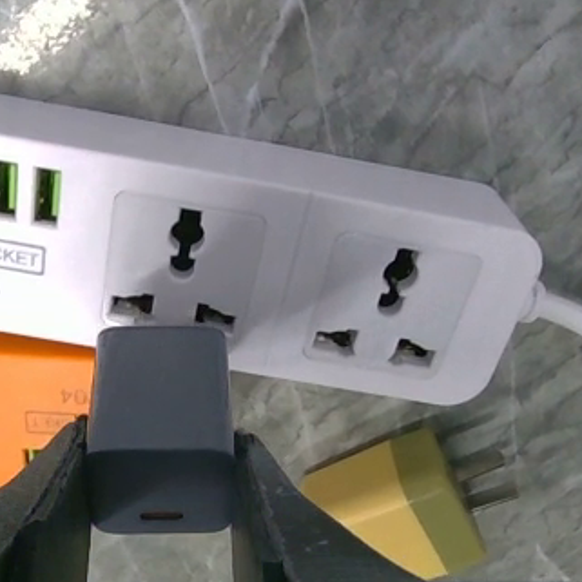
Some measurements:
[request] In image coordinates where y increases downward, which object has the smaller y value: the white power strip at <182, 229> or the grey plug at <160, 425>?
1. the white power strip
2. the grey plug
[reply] 1
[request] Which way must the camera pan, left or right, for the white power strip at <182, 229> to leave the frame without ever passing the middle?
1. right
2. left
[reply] 1
